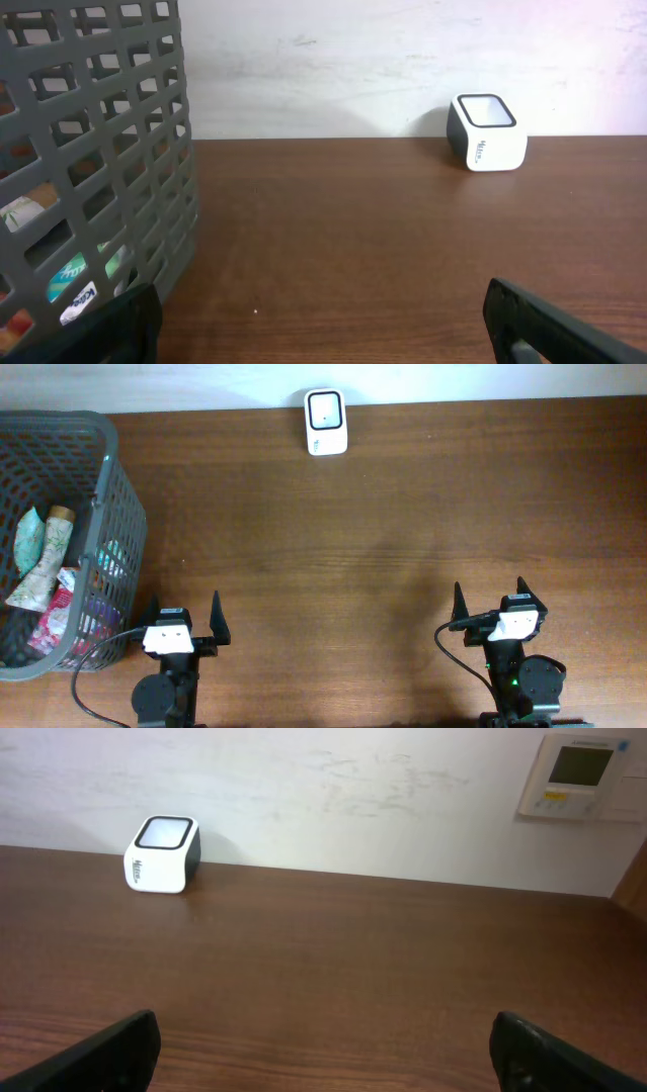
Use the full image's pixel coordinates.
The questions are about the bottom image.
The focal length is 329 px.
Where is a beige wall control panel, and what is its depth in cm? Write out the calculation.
Position in the image: (577, 776)
Endpoints: (531, 773), (616, 779)
Apparent span = √((616 − 531)² + (779 − 773)²) = 85 px
True span ≈ 13.8 cm
Distance = focal length × true span / apparent span = 329 × 13.8 / 85 = 53.4 cm
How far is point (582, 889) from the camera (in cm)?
62.6
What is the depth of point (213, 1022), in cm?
30.1
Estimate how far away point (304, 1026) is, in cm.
30.6
